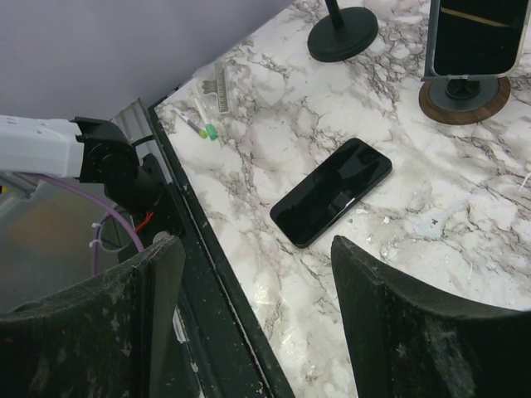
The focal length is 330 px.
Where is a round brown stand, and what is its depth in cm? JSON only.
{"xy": [437, 112], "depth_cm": 38.2}
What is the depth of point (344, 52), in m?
0.490
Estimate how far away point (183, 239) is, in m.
0.453
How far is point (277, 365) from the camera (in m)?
0.323
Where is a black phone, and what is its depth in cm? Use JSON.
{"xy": [353, 170], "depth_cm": 38.4}
